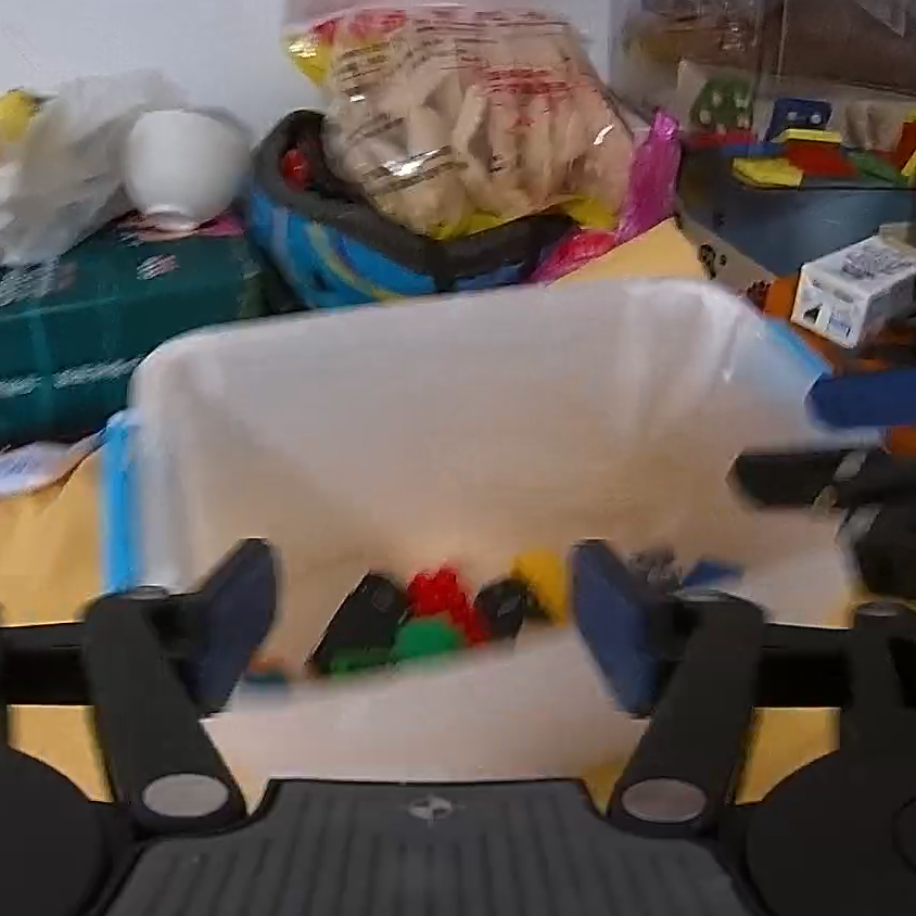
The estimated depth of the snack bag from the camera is 518 millimetres.
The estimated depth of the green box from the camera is 479 millimetres.
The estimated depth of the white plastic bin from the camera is 352 millimetres.
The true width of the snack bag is 202 millimetres.
